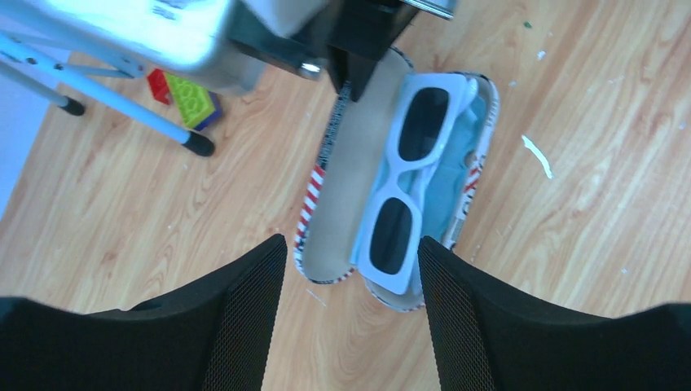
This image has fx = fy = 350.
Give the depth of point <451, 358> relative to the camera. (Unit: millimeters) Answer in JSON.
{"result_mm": 98}
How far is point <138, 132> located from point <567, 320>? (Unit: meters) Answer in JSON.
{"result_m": 0.457}
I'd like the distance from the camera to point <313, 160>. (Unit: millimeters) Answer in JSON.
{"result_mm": 306}
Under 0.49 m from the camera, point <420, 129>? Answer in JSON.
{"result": true}
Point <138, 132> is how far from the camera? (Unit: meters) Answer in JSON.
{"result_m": 0.404}
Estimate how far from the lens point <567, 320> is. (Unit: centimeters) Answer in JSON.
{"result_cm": 6.2}
